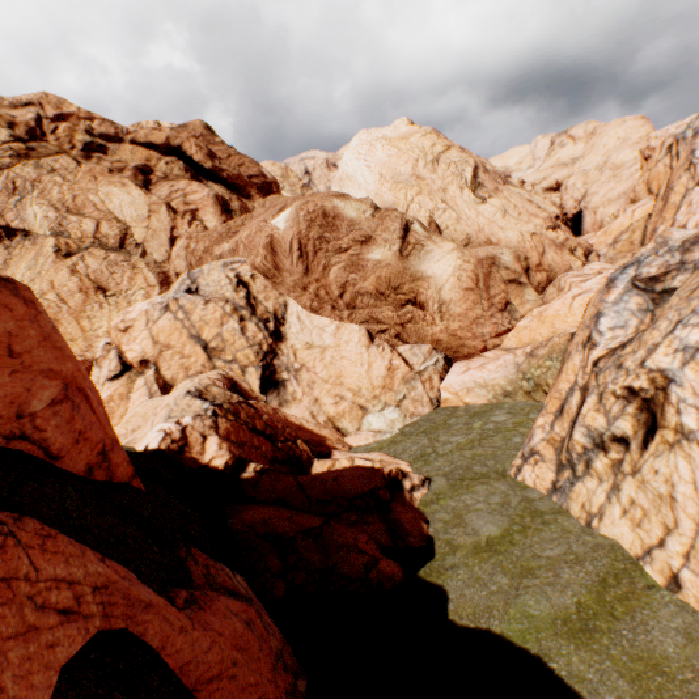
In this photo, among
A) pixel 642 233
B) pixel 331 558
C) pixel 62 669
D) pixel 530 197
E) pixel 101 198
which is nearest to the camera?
pixel 62 669

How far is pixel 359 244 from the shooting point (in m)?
26.6

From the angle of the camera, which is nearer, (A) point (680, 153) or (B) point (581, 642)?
(B) point (581, 642)

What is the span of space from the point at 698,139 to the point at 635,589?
116 ft

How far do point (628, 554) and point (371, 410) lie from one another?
14.8 meters

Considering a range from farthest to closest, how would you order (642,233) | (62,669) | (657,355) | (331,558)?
(642,233), (331,558), (657,355), (62,669)

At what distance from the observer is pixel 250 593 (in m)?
8.57

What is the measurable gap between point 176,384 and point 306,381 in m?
7.61

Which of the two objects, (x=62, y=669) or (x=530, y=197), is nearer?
(x=62, y=669)

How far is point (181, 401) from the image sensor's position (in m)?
16.0

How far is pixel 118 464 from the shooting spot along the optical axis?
900 centimetres

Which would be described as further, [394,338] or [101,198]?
[101,198]

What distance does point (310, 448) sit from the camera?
19313mm

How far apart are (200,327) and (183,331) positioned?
106 centimetres

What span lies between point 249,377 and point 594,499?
60.4 ft

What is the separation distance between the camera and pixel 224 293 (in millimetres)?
25673

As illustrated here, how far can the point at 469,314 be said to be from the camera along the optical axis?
25.7 meters

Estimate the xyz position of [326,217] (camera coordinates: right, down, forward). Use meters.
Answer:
(-1.40, -8.32, 26.47)

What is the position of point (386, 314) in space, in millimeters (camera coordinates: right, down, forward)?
(2362, -2179, 25962)

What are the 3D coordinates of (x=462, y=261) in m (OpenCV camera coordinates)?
(7.08, -5.52, 25.65)

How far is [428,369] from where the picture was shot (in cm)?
2483

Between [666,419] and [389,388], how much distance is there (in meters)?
15.9

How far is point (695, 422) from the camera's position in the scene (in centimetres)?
803
